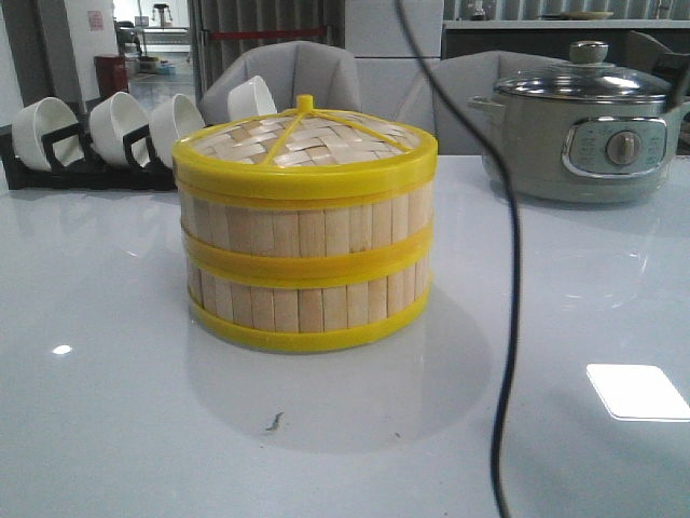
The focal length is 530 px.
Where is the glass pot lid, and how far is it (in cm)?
(589, 73), 69.9 cm
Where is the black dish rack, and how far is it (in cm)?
(73, 163), 84.9 cm
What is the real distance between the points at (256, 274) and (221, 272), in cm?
3.1
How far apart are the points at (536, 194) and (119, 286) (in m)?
0.512
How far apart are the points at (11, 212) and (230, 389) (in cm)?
51.8
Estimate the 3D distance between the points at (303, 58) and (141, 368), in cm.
136.0
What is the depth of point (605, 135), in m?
0.624
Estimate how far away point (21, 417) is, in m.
0.343
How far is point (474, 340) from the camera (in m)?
0.420
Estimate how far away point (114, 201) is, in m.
0.746
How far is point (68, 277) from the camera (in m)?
0.522
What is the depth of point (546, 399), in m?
0.355
